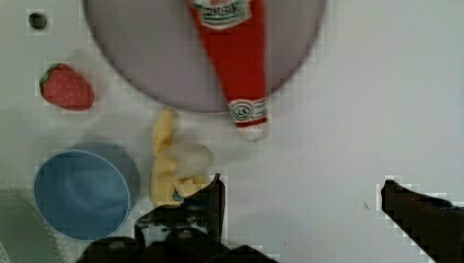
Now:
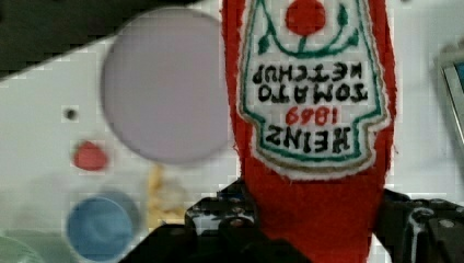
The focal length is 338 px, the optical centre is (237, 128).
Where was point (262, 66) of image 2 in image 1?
moved
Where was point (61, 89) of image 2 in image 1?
out of view
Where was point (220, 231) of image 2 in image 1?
on the gripper
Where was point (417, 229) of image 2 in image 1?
on the gripper
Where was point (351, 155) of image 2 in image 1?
moved
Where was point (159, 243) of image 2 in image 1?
on the gripper
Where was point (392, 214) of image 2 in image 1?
on the gripper
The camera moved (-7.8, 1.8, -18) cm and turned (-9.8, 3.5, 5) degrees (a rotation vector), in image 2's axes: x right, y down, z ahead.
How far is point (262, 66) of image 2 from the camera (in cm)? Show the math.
Match in image 1: it moved, so can't triangulate
Estimated depth ≈ 13.2 cm
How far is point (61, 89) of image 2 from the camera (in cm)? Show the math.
Match in image 1: out of view, so can't triangulate
Estimated depth ≈ 50.5 cm
